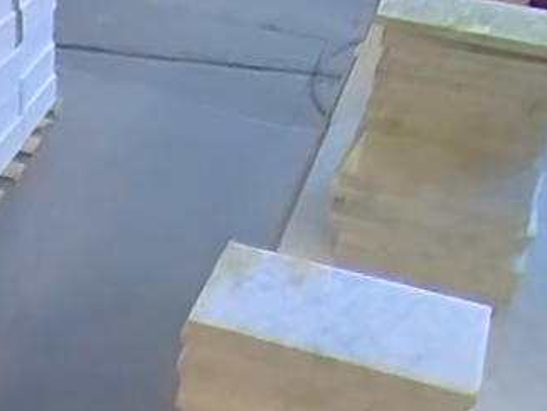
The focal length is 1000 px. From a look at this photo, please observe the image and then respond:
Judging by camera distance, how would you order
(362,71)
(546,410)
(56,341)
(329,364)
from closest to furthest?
(329,364) < (546,410) < (362,71) < (56,341)

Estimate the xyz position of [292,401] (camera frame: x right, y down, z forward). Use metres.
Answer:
(0.010, 0.104, 0.529)

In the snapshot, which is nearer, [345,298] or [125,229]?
[345,298]

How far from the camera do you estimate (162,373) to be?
1582mm

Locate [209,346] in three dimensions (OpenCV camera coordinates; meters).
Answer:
(-0.034, 0.074, 0.524)

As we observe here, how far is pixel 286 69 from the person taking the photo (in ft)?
7.69

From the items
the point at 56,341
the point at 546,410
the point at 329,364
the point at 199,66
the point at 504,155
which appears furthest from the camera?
the point at 199,66

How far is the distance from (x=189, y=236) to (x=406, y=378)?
1225 mm

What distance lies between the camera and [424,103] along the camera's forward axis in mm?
834

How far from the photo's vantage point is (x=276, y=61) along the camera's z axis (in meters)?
2.34

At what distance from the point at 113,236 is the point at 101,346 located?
0.23 metres

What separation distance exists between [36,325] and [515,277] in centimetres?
103.4

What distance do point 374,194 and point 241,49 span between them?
1563 millimetres

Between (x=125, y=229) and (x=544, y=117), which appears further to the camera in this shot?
(x=125, y=229)

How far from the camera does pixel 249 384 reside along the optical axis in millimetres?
530

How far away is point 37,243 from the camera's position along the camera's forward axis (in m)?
1.78

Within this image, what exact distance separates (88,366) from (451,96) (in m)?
0.97

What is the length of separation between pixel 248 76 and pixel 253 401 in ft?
6.08

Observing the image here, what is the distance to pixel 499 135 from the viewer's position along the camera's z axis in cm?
81.9

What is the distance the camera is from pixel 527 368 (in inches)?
29.48

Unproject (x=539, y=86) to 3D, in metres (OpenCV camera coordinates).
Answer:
(0.212, -0.095, 0.813)

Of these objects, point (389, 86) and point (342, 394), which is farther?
point (389, 86)

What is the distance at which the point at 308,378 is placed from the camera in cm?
52.1
